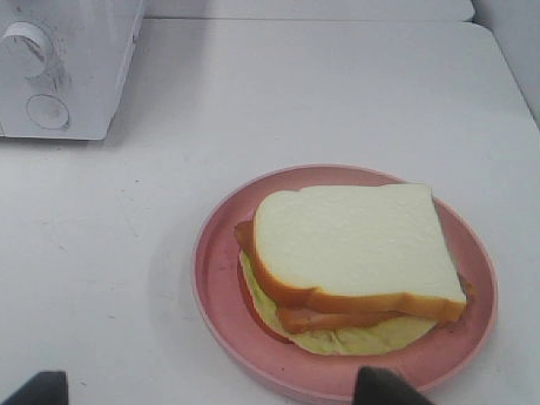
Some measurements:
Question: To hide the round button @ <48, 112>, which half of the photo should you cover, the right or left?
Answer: left

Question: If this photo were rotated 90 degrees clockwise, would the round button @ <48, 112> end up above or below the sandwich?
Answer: above

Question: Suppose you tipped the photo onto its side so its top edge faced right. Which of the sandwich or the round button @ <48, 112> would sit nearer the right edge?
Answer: the round button

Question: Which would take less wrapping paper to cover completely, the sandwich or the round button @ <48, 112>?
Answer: the round button

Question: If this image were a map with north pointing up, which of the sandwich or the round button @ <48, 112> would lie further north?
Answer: the round button

